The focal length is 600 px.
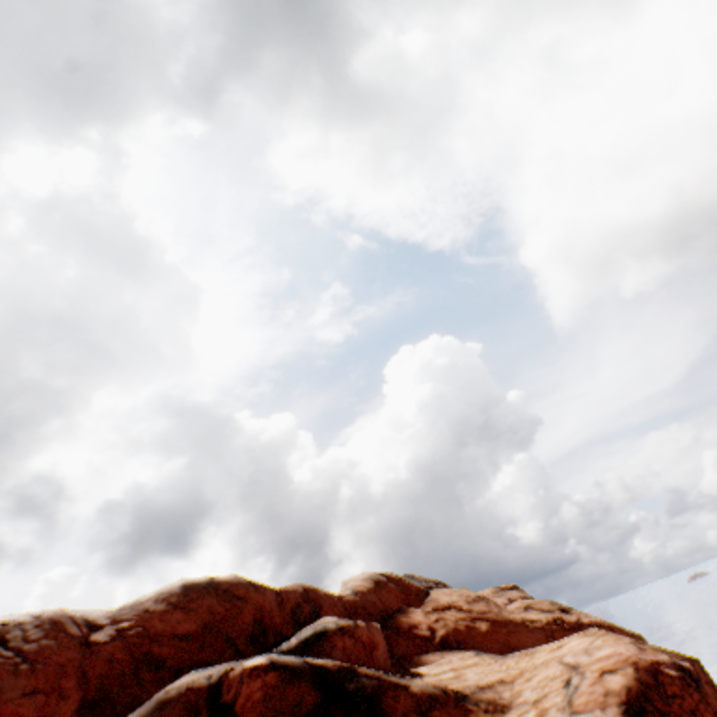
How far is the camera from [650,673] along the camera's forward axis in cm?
1993

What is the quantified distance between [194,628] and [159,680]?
204 cm

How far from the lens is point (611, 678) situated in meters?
20.0

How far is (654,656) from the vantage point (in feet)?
72.1

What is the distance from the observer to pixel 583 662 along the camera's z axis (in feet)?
71.8

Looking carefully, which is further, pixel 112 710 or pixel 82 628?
pixel 82 628

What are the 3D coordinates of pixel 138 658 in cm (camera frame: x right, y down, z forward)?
(-778, 1130, 2356)

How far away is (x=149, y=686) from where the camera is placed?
76.8 feet

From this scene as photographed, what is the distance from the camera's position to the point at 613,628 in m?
37.3

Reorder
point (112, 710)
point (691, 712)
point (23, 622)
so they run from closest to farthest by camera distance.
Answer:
point (691, 712)
point (112, 710)
point (23, 622)

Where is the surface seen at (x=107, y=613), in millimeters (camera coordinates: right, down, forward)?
(-9770, 10540, 25849)

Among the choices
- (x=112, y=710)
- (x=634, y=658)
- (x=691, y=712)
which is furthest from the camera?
(x=112, y=710)

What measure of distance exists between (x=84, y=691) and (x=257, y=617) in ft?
21.8

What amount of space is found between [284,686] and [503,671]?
9974mm

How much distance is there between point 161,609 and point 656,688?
61.8 feet

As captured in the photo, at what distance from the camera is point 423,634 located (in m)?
31.5

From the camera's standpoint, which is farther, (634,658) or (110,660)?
(110,660)

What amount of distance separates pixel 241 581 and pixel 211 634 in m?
2.77

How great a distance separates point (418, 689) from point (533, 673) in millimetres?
5079

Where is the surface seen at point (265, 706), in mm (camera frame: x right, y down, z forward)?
(-2643, 10977, 19278)

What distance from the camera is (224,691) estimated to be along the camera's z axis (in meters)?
19.3

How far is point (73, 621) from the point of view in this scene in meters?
25.0

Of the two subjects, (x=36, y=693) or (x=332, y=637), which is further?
(x=332, y=637)
